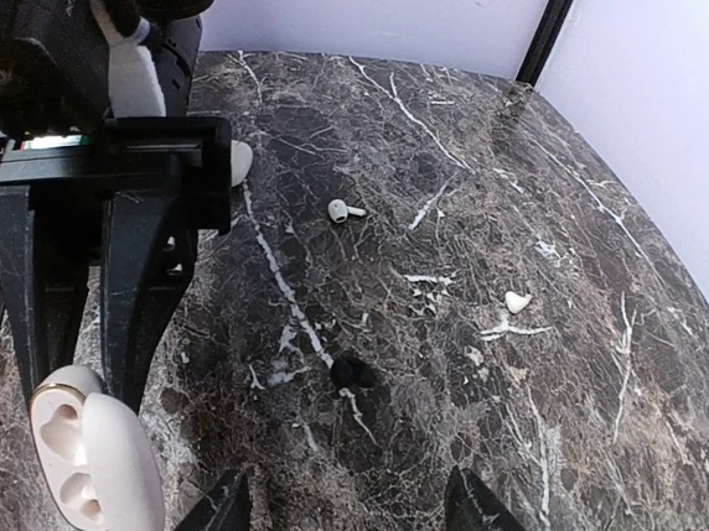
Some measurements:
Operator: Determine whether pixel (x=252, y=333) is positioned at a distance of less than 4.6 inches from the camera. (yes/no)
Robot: no
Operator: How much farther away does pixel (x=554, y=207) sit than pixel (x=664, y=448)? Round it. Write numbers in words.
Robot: seven inches
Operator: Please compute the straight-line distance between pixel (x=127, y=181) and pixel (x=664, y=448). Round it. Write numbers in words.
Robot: sixteen inches
